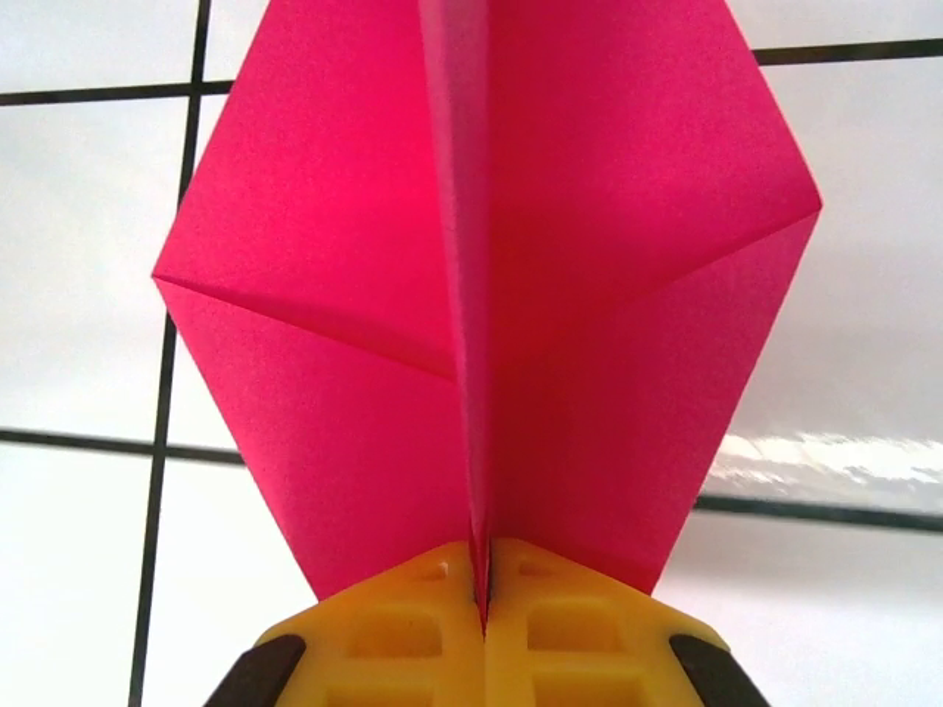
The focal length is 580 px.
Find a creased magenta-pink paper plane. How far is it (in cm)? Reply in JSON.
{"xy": [512, 317], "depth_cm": 8.4}
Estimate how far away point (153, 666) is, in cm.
15.0
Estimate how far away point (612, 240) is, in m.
0.083
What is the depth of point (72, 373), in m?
0.162
